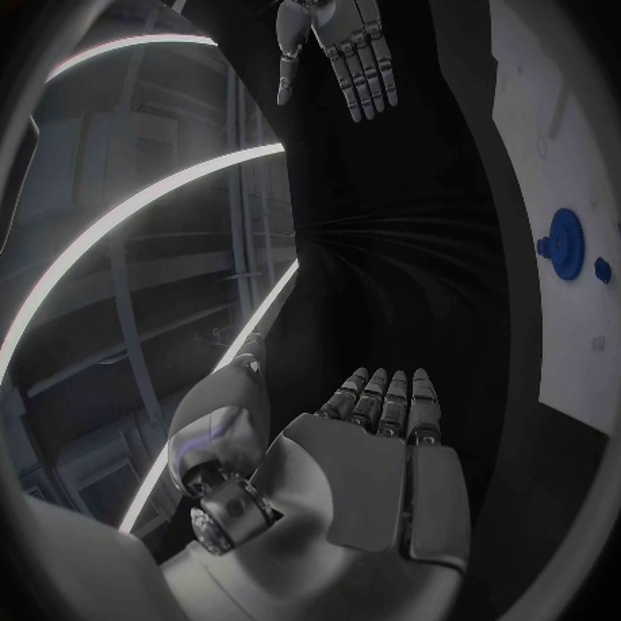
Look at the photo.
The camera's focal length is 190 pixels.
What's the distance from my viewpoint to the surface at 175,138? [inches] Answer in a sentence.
The surface at 175,138 has a depth from the camera of 60.0 inches.
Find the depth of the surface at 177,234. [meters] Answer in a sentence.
The range from the camera to the surface at 177,234 is 1.618 meters.
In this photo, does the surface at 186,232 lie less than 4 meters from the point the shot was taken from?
Yep.
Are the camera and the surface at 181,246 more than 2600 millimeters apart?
Nope.
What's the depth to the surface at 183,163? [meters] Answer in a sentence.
The distance between the lens and the surface at 183,163 is 1.673 meters.
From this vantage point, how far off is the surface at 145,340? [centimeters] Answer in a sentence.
The surface at 145,340 sits 141.8 centimeters from the camera.
